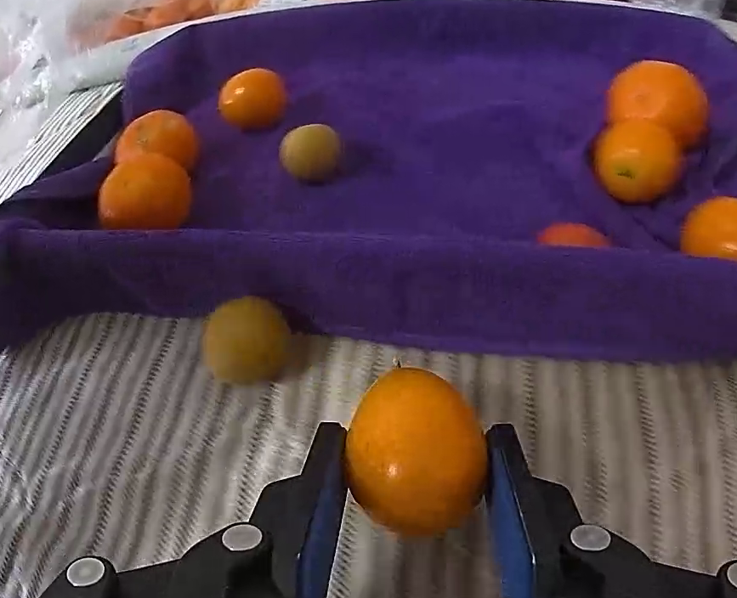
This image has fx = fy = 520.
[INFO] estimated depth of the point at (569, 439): 131 mm
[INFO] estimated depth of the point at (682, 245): 141 mm
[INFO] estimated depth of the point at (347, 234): 142 mm
